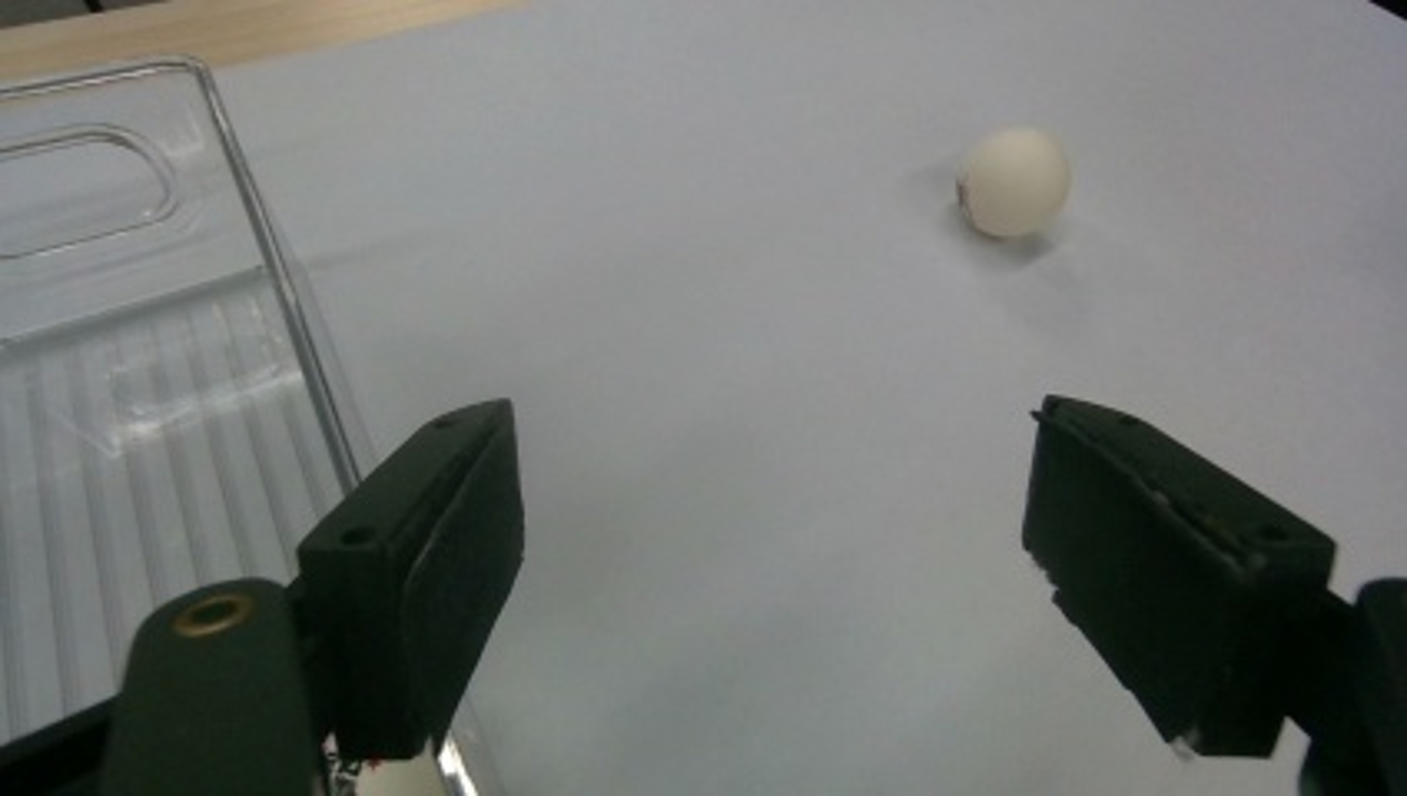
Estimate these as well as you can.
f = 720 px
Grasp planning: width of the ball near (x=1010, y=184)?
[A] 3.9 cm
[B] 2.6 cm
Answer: A
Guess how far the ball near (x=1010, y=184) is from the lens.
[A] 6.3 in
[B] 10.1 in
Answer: B
